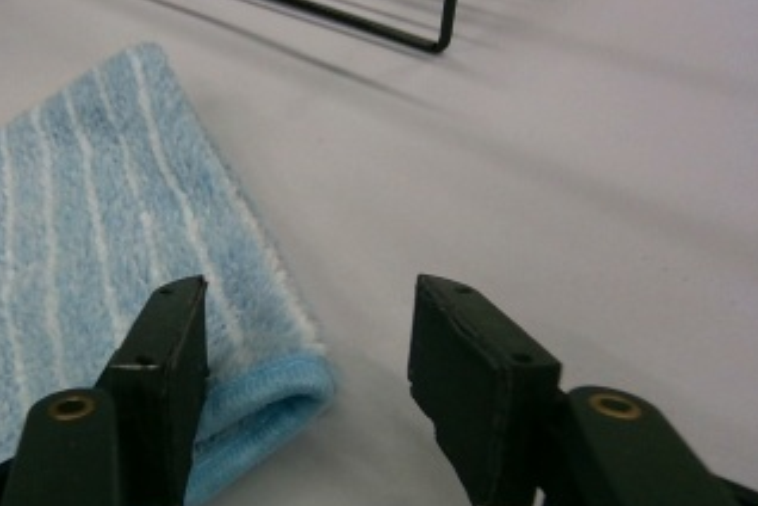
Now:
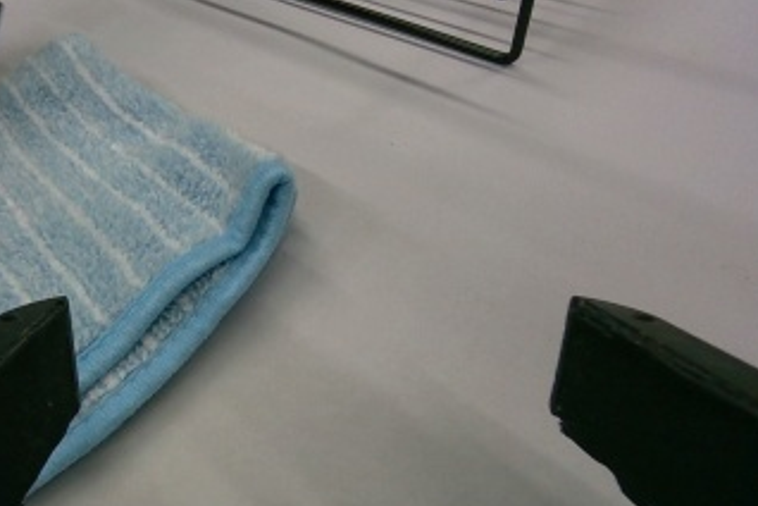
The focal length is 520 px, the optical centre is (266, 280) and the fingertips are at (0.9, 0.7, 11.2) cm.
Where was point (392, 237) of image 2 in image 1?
[321, 239]
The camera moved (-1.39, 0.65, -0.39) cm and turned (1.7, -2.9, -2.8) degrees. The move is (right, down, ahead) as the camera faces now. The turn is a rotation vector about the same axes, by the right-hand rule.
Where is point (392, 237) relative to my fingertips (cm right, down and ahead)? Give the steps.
In image 1: (321, 239)
Lens distortion: small
Without the rotation = (321, 239) rotated by (-1.7, 2.9, 2.8) degrees = (349, 258)
Disparity in x = 349 − 392 = -43 px
Pixels from centre = 349 − 266 = 83 px
Depth = (focal length × move right − pixels from centre × move ahead) ÷ disparity = (520 × (-1.39) − 83 × (-0.39)) ÷ (-43) = (-722.8 − (-32.37)) ÷ (-43) = -690.43 ÷ (-43) = 16.1 cm
Right of the camera = (x − centre x) × depth ÷ focal length = (392 − 266) × 16.1 ÷ 520 = 3.9 cm
Down from the camera = (y − centre y) × depth ÷ focal length = (237 − 280) × 16.1 ÷ 520 = -1.3 cm
Offset = (right, down, depth) − fingertips = (3.9, -1.3, 16.1) − (0.9, 0.7, 11.2) = (3.0, -2.0, 4.9) cm
Between the fingers? no
